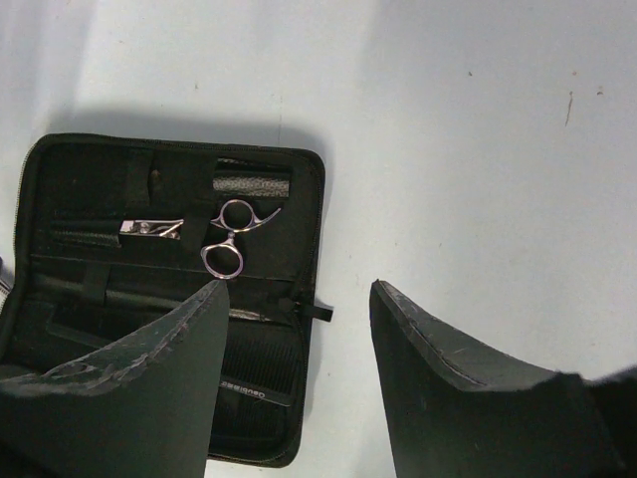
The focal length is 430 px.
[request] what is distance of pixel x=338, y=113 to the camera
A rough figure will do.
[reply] About 31 cm.
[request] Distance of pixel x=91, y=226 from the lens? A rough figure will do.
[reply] About 30 cm.
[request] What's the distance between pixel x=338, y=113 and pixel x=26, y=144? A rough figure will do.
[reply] About 24 cm.
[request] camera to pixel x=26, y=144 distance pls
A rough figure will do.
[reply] About 32 cm.
